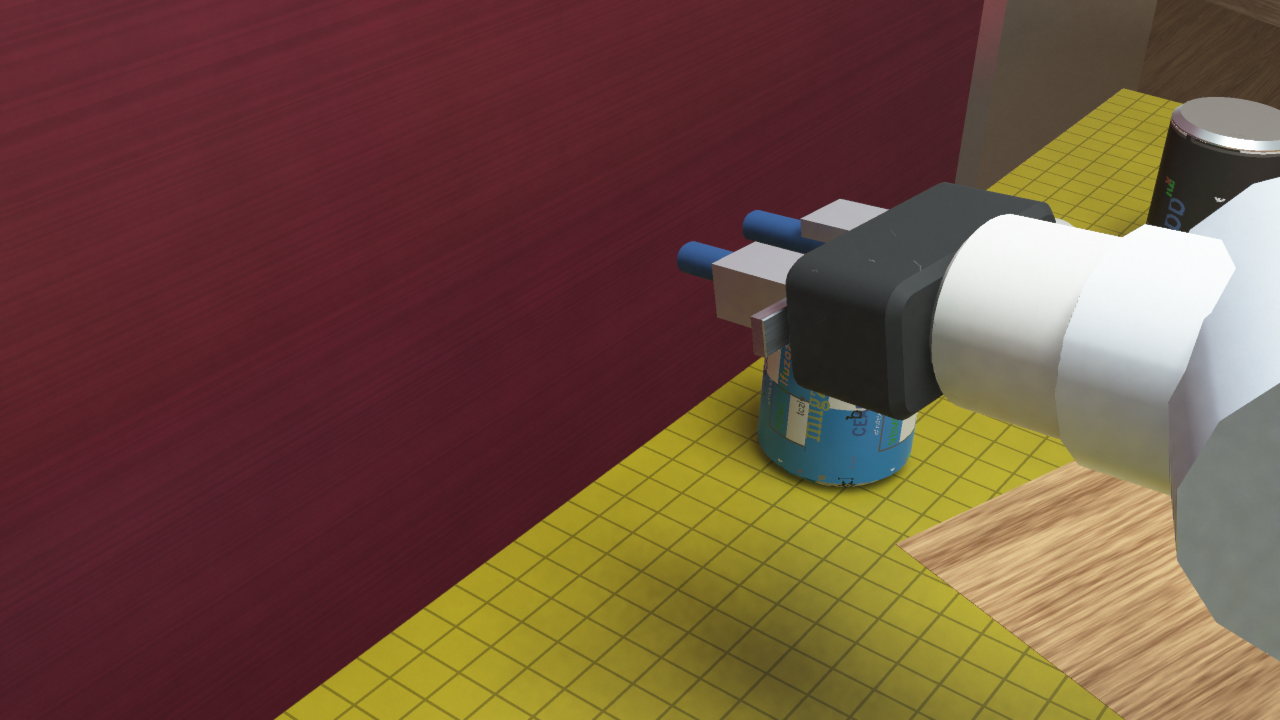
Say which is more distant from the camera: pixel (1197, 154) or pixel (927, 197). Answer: Pixel (1197, 154)
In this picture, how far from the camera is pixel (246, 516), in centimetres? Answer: 74.0cm
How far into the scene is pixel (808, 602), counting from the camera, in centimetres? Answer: 66.2cm
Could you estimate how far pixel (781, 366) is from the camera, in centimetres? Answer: 71.5cm
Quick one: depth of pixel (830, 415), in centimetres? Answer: 70.9cm
